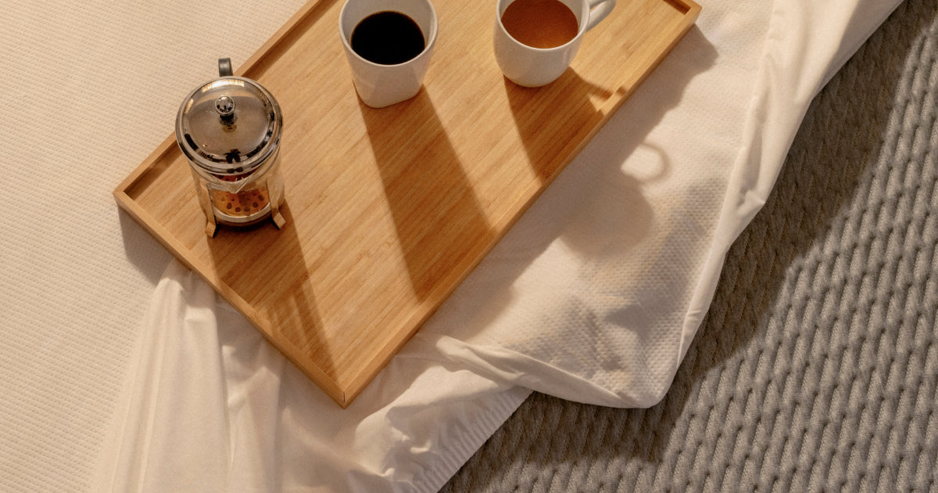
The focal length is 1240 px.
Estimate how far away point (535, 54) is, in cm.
112.0
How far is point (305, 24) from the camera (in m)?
1.189
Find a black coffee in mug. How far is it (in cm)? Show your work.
Pixel: (388, 37)
Endpoints: (352, 37), (423, 38)
Size in the image = sqrt((423 - 352)^2 + (38 - 37)^2) = 71 px
True size: about 6.4 cm
Distance from the camera = focal length * true size / size in the image = 1240 * 6.4 / 71 = 111.8 cm
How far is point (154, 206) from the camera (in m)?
1.130
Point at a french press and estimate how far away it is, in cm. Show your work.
Pixel: (234, 150)
Endpoints: (219, 60), (245, 225)
Size in the image = sqrt((245 - 219)^2 + (225 - 60)^2) = 167 px
True size: about 13.4 cm
Distance from the camera = focal length * true size / size in the image = 1240 * 13.4 / 167 = 99.5 cm
